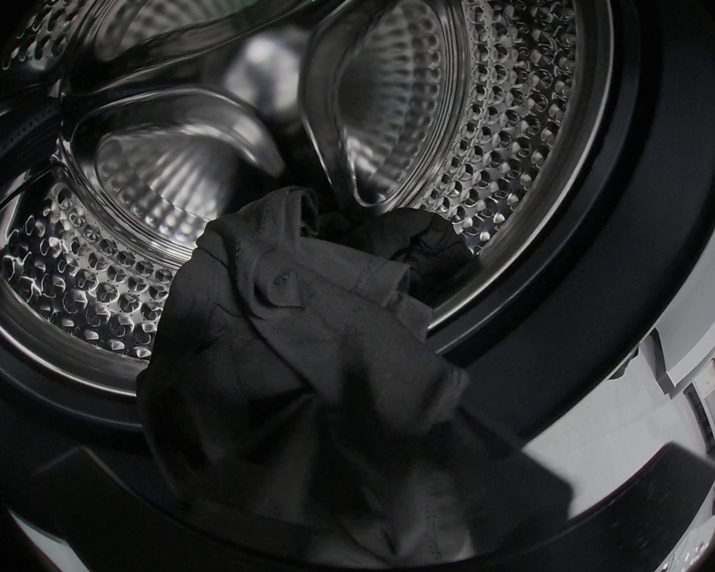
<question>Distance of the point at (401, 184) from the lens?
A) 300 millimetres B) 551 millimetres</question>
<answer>A) 300 millimetres</answer>
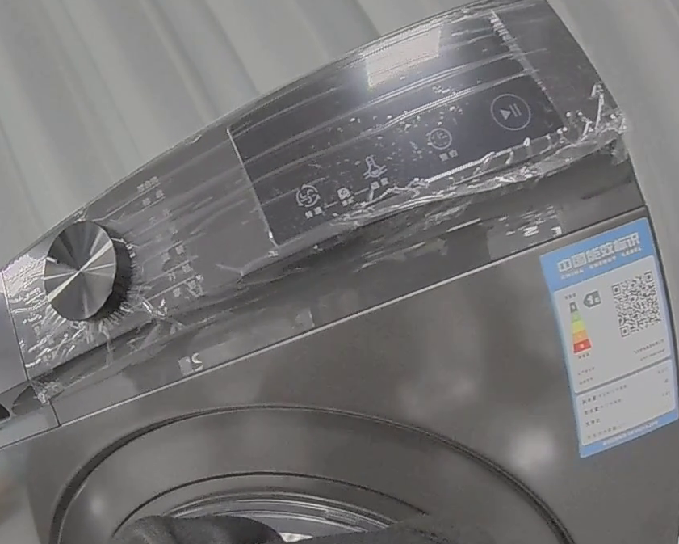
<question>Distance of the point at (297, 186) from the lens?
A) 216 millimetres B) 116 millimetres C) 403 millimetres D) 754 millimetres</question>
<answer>A) 216 millimetres</answer>
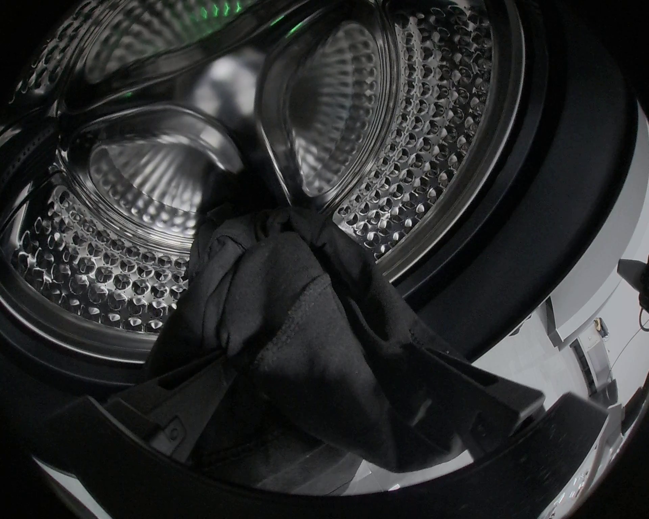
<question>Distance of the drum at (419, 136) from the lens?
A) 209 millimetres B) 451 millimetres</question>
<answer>A) 209 millimetres</answer>
